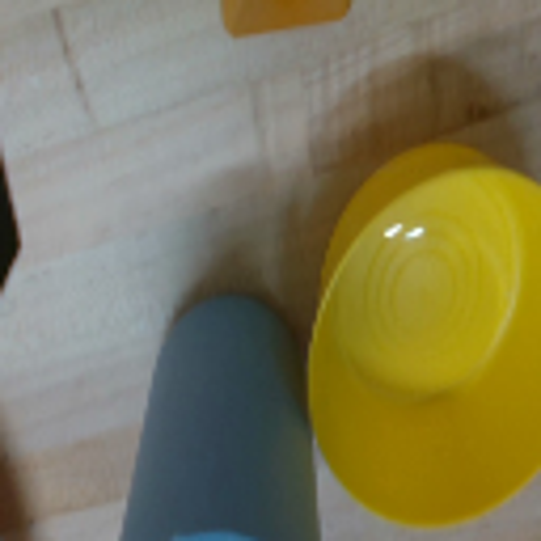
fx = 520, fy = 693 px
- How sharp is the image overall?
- Somewhat blurry, low resolution
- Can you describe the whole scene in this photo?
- A shiny yellow bowl-like object sits on a pale wooden surface beside a grey, rounded cylinder-like object. Part of an orange object shows at the top edge, and something dark is at the left edge.
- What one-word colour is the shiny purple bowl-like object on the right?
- Yellow
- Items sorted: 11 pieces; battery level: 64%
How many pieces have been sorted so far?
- So far, 11 pieces have been sorted.
- Is the point @ (221, 424) nearer than 10in to the camera or not? Reply YES or NO.
- YES
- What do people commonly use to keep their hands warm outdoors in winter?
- Gloves or mittens
